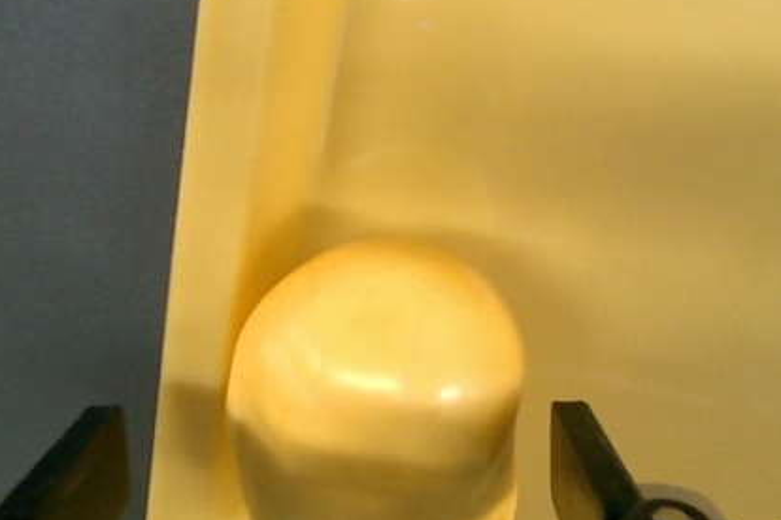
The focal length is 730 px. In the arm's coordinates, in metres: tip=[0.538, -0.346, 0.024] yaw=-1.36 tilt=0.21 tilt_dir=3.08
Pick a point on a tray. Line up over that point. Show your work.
Tray: pixel (223, 93)
Spot straight below the gripper: (341, 451)
Error right in the image ≈ -0.019 m
Error up in the image ≈ 0.082 m
Image right, in the arm's axes = (cos(yaw), sin(yaw)) = (cos(-1.36), sin(-1.36)) = (0.209, -0.978)
Image up, in the arm's axes = (-sin(yaw), cos(yaw)) = (0.978, 0.209)
Move = error right × image right + error up × image up = -0.019 × (0.209, -0.978) + 0.082 × (0.978, 0.209) = (0.076, 0.036) m
New position = tip + move = (0.538, -0.346) + (0.076, 0.036) = (0.614, -0.310) m
Distance to move = √(0.076² + 0.036²) = 0.084 m
Lined up to begin with (within 0.02 m)? 0.084 ≥ 0.02, so no
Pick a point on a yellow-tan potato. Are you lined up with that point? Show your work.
Yellow-tan potato: pixel (376, 439)
Spot straight below the gripper: (341, 451)
Error right in the image ≈ 0.010 m
Error up in the image ≈ 0.018 m
Image right, in the arm's axes = (cos(yaw), sin(yaw)) = (cos(-1.36), sin(-1.36)) = (0.209, -0.978)
Image up, in the arm's axes = (-sin(yaw), cos(yaw)) = (0.978, 0.209)
Move = error right × image right + error up × image up = 0.010 × (0.209, -0.978) + 0.018 × (0.978, 0.209) = (0.020, -0.006) m
New position = tip + move = (0.538, -0.346) + (0.020, -0.006) = (0.558, -0.352) m
Distance to move = √(0.020² + (-0.006)²) = 0.021 m
Lined up (within 0.02 m)? 0.021 ≥ 0.02, so no
